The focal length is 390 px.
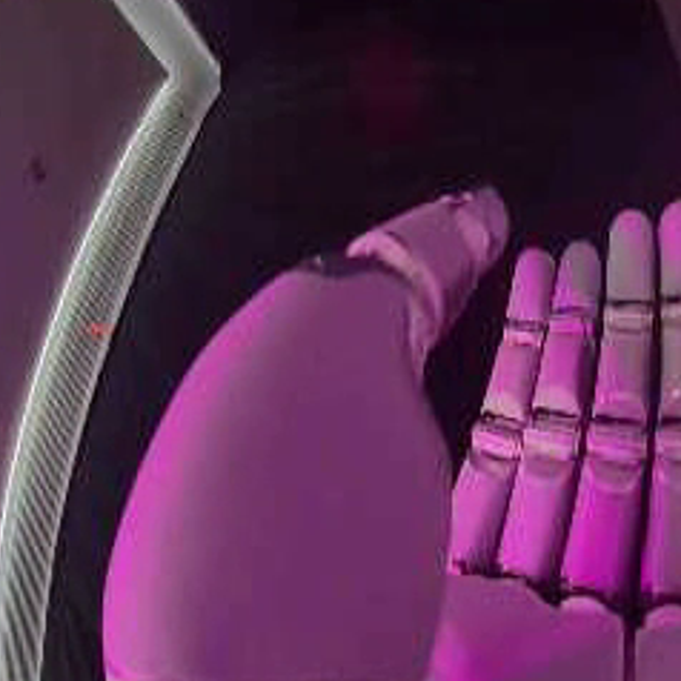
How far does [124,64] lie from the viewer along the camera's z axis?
133.2cm

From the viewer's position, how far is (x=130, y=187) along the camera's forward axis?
53.71 inches

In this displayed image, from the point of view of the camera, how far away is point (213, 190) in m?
1.20

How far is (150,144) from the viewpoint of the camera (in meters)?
1.39

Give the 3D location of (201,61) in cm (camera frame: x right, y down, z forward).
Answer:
(-63.3, -95.0, 147.4)

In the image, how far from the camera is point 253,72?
50.72 inches

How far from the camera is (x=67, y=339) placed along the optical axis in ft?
4.04

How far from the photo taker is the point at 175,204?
4.475 ft

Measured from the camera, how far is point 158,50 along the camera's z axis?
1387mm

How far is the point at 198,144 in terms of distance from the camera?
1397 mm

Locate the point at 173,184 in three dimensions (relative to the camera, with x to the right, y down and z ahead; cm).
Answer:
(-68.2, -49.0, 144.5)
